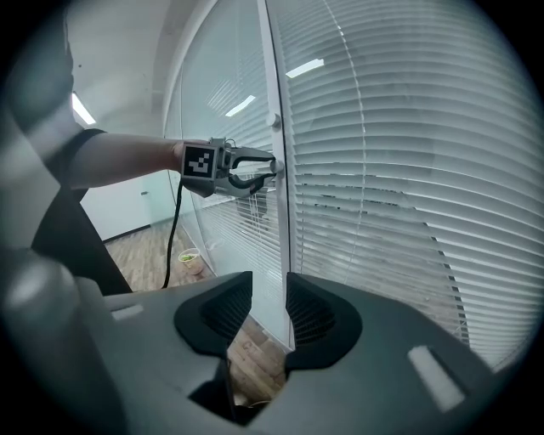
Prompt: how far away is the spot at pixel (274,106) from the camera in this shot
Roughly is fine. Tell me briefly.
Response: About 24 cm from the camera.

Prompt: The spot at pixel (156,186) is how far from the camera? Roughly is fine. Tell me briefly.
Response: Estimated at 202 cm.

Prompt: I need the actual distance from the spot at pixel (350,166) to the spot at pixel (231,149), not the on-screen one. Roughly is fine. Tell me briefly.
Response: Looks like 23 cm.

Prompt: How far is the spot at pixel (315,268) from where the picture was taken? Roughly is fine. Tell me briefly.
Response: Approximately 30 cm.

Prompt: Along the camera's depth axis, how much farther is the spot at pixel (184,115) than the spot at pixel (370,206)? Roughly is fine. Tell me briefly.
Response: Approximately 43 cm.

Prompt: How far away does the spot at pixel (350,166) sit from the point where this was shot? Roughly is fine. Answer in a sentence.
Response: Its depth is about 20 cm.

Prompt: From the spot at pixel (184,115), how far is the spot at pixel (274,106)? Roughly is fine. Answer in a sentence.
Response: The distance is about 82 cm.

